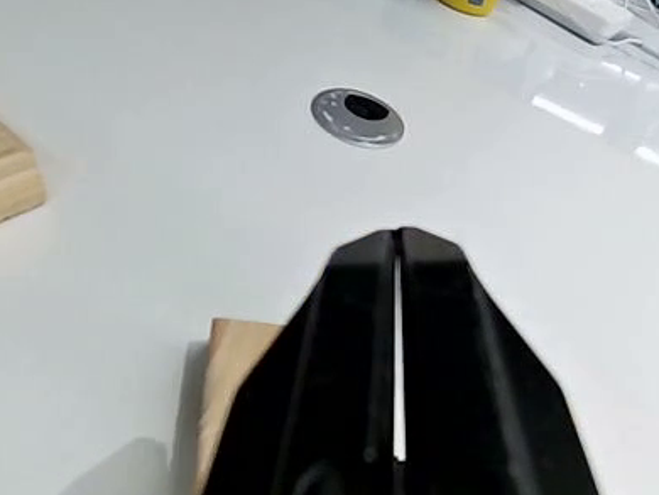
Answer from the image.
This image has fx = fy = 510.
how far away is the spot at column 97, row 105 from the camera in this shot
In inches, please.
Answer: The depth is 10 in.
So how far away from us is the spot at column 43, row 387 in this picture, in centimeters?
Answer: 16 cm, roughly.
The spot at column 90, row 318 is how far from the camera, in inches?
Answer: I'd say 7 in.
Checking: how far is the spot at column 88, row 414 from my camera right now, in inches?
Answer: Estimated at 6 in.
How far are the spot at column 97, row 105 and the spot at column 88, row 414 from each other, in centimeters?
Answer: approx 15 cm
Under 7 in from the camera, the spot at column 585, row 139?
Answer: no
